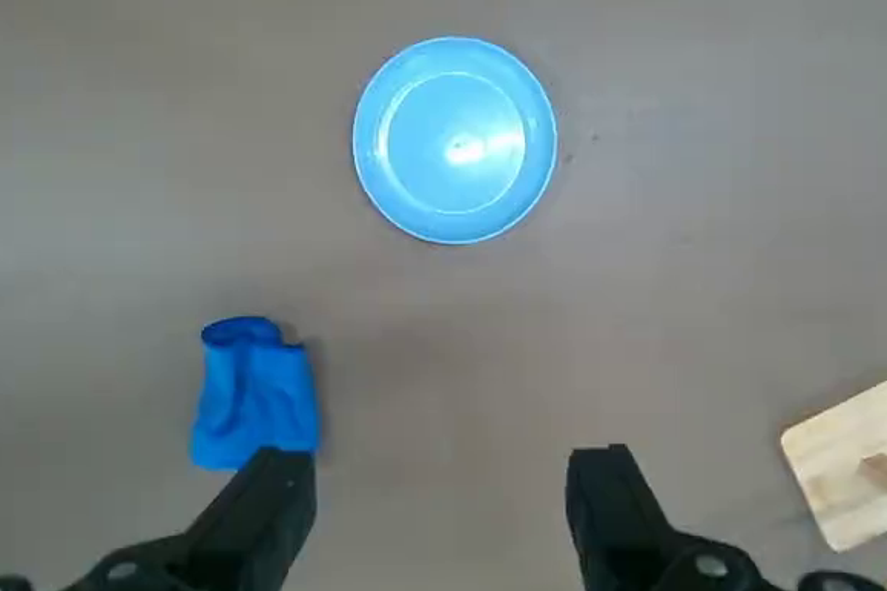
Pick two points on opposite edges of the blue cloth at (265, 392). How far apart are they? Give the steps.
True size: about 11.1 cm
Opposite edges: (201, 392), (313, 392)
Size in pixels = 313 - 201 = 112 px
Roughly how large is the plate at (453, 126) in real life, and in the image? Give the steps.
True size: about 19.8 cm
Opposite edges: (455, 37), (455, 243)
Size in pixels = 243 - 37 = 206 px
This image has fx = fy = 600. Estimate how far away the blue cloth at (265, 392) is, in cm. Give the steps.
Distance from the camera = focal length * true size / size in pixels = 600 * 11.1 / 112 = 59.5 cm
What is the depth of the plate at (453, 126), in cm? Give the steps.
Distance from the camera = focal length * true size / size in pixels = 600 * 19.8 / 206 = 57.7 cm
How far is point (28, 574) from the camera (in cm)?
65.9
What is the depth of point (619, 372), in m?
0.63
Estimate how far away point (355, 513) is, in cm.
65.2
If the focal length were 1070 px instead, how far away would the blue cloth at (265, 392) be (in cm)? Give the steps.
Distance from the camera = focal length * true size / size in pixels = 1070 * 11.1 / 112 = 106.0 cm
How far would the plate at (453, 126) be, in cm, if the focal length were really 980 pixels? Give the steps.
Distance from the camera = focal length * true size / size in pixels = 980 * 19.8 / 206 = 94.2 cm
